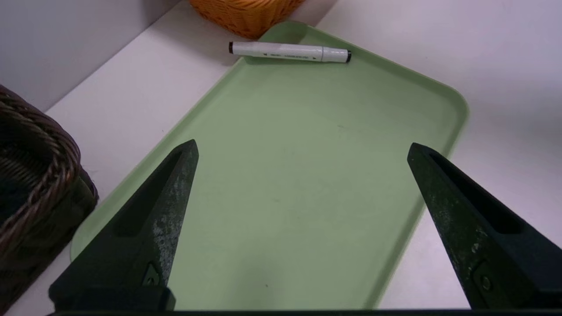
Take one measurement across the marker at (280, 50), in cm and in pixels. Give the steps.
Real span ≈ 15.0 cm
Edges: (229, 47), (351, 56)
Apparent span = sqrt((351 - 229)^2 + (56 - 47)^2) = 122 px
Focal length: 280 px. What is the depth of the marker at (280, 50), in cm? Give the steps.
Distance = focal length * real span / apparent span = 280 * 15.0 / 122 = 34.4 cm
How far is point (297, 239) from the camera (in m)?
0.27
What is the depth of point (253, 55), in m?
0.35
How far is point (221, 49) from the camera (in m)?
0.38
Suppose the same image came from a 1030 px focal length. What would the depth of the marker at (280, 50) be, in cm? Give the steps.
Distance = focal length * real span / apparent span = 1030 * 15.0 / 122 = 126.6 cm
